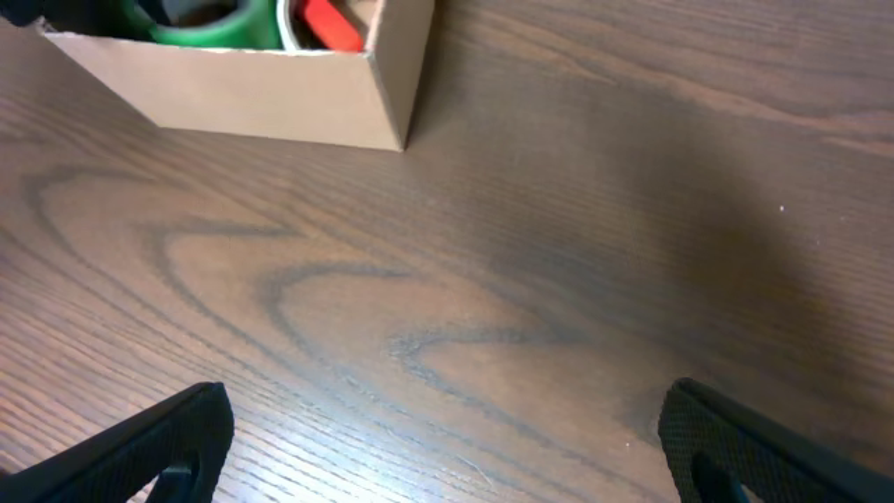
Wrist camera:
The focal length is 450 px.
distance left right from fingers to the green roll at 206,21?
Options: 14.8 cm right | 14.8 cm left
14.8 cm left
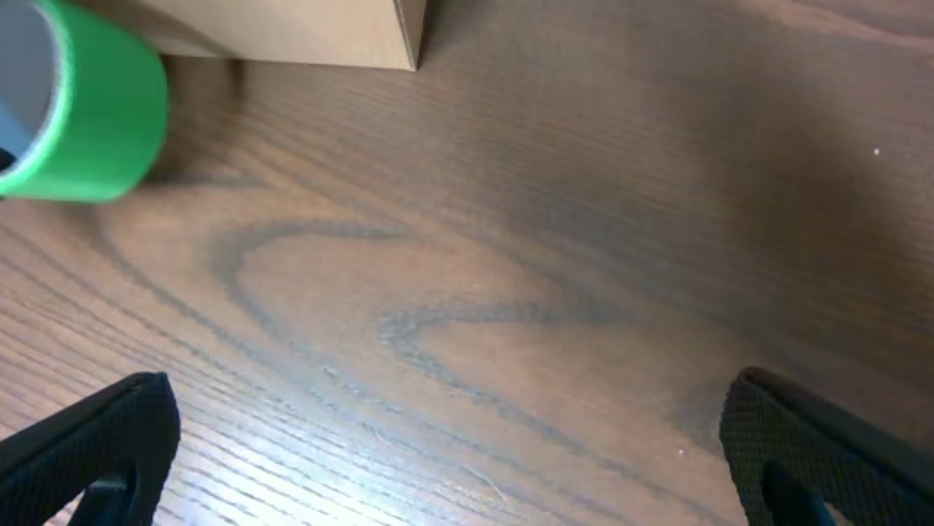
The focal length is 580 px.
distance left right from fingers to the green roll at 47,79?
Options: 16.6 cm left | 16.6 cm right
16.6 cm left
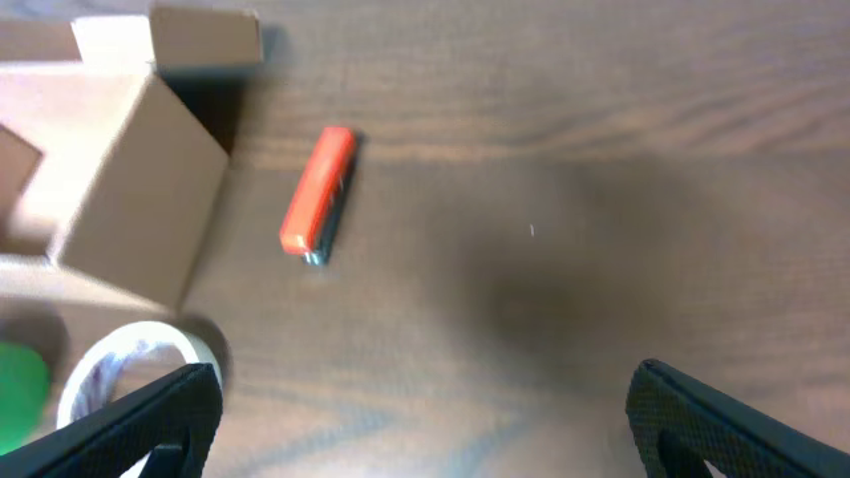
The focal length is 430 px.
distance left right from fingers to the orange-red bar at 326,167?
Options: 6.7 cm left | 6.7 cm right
6.7 cm left
